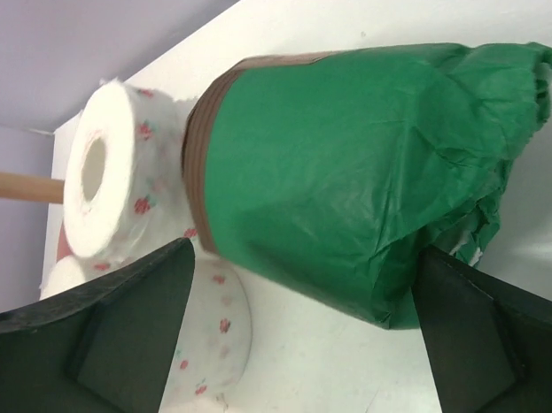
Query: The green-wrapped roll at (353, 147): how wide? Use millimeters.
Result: 93 millimeters
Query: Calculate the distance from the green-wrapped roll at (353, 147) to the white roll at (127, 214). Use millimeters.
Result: 144 millimeters
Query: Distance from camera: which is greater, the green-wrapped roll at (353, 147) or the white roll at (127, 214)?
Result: the white roll
